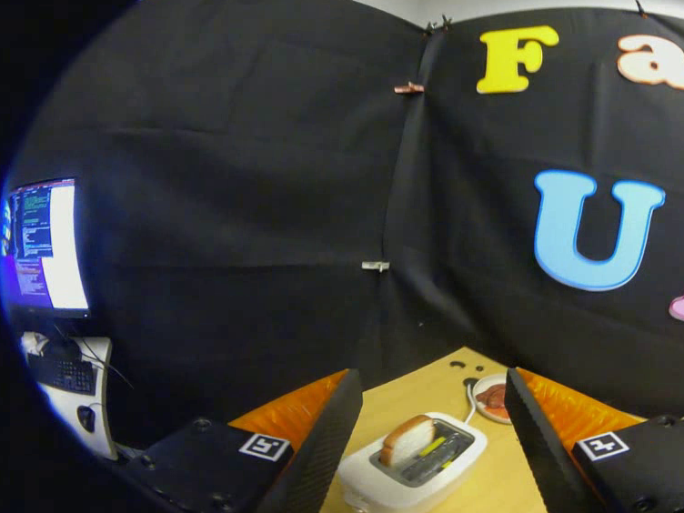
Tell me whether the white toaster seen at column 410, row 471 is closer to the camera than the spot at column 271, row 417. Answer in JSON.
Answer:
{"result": false}
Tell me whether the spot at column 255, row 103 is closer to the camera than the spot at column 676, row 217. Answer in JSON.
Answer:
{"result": false}
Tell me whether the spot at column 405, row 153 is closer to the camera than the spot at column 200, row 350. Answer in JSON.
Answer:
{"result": false}
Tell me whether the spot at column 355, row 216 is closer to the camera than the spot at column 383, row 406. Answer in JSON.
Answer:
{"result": false}
